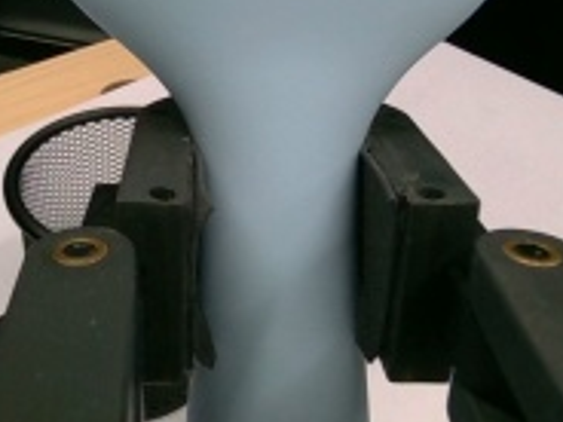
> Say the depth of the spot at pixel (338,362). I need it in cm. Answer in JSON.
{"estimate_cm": 10.0}
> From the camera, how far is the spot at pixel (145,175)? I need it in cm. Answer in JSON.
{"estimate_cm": 8.5}
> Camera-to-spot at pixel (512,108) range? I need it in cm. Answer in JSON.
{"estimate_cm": 51.0}
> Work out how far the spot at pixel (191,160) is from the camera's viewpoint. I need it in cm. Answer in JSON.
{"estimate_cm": 9.2}
